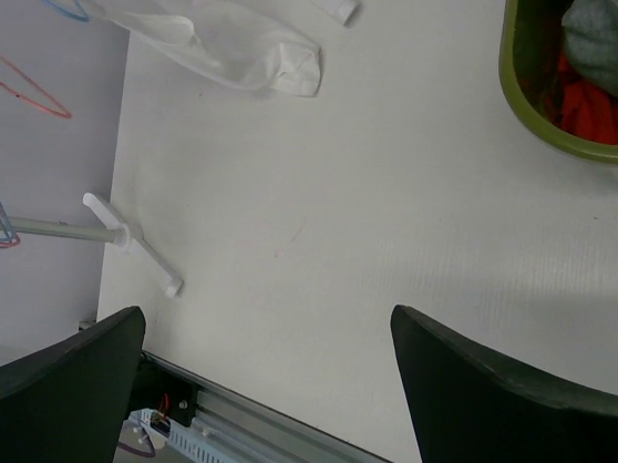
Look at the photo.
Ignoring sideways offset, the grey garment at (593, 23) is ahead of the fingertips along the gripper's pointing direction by 0.19 m.
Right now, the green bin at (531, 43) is 0.27 m from the gripper tips.
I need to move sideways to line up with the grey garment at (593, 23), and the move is 0.20 m to the right.
